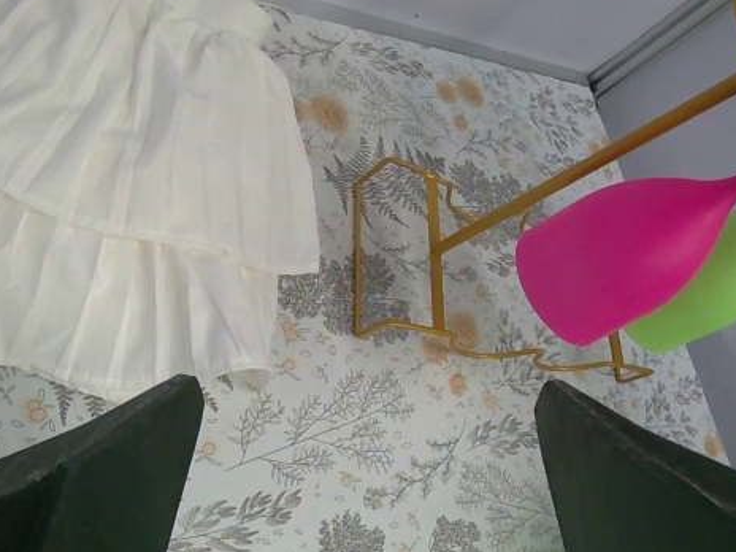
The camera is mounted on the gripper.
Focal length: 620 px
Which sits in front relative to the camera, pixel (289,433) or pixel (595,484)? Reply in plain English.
When pixel (289,433) and pixel (595,484) are compared by distance to the camera, the closer is pixel (595,484).
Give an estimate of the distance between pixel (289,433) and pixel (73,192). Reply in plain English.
A straight line from pixel (289,433) to pixel (73,192) would be 8 inches long.
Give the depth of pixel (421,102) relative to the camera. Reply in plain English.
Looking through the camera, pixel (421,102) is about 26 inches away.
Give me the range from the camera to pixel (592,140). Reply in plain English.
In camera coordinates, pixel (592,140) has a depth of 33 inches.
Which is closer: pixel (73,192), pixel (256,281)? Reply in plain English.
Between pixel (73,192) and pixel (256,281), the one more in the foreground is pixel (73,192).
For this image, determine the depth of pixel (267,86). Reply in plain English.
The depth of pixel (267,86) is 19 inches.
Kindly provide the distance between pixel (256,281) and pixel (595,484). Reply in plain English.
Between pixel (256,281) and pixel (595,484), the distance is 14 inches.
